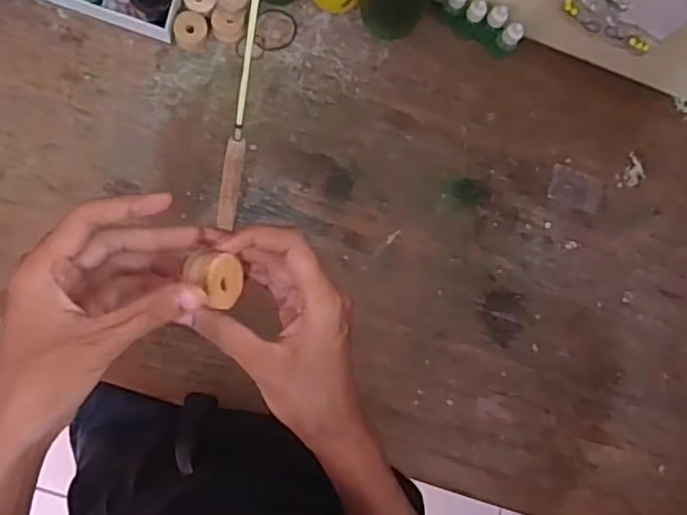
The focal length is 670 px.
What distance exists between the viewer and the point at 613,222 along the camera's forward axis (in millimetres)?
750

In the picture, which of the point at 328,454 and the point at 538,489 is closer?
the point at 328,454

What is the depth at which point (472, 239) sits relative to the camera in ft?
2.357

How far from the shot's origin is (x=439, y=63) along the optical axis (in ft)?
2.405

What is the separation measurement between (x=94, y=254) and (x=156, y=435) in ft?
0.843

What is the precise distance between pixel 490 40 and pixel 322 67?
18.5 centimetres

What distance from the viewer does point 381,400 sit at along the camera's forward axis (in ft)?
2.262

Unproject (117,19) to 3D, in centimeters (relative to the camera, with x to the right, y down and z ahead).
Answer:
(-23.2, -24.3, 67.9)

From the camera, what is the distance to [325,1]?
27.67 inches

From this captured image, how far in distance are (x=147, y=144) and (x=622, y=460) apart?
1.988ft

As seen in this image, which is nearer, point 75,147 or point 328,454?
point 328,454

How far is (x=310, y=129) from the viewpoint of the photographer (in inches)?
27.73

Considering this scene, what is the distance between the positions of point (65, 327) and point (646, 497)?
0.650 meters

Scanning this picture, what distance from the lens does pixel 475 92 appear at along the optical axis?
739 mm

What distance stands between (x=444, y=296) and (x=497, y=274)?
6.3 centimetres

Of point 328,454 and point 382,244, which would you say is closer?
point 328,454

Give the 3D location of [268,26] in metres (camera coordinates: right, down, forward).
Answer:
(-0.079, -0.243, 0.704)

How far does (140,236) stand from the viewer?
0.394 meters

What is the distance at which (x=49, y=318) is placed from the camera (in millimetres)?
342

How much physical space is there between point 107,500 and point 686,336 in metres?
0.617

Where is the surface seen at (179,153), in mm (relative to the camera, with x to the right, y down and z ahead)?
(-169, -107, 684)
